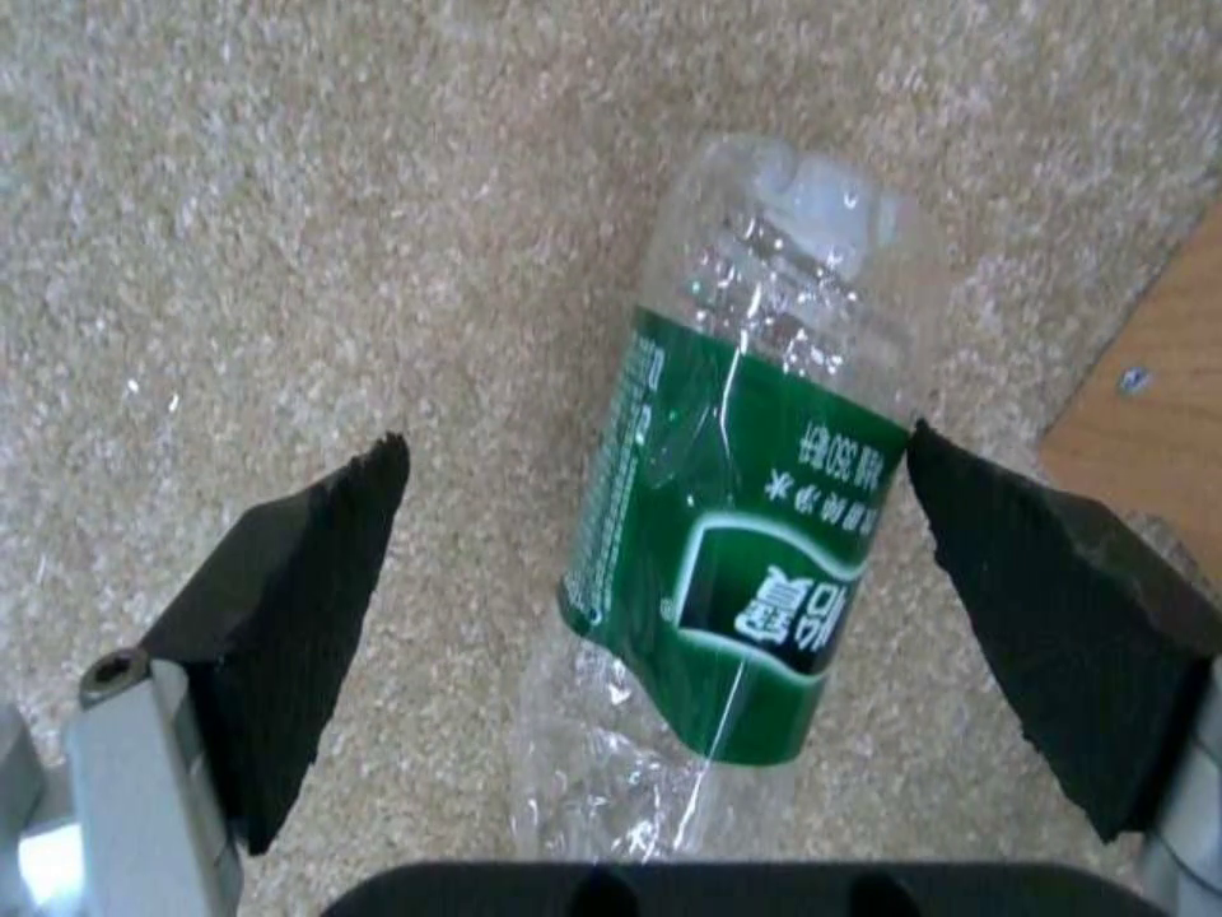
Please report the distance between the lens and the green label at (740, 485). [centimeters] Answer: 11.3 centimeters
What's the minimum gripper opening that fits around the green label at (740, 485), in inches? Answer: 2.2 inches
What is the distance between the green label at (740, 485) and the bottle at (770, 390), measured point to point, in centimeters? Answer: 1.4 centimeters
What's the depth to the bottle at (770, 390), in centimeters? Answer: 11.2 centimeters
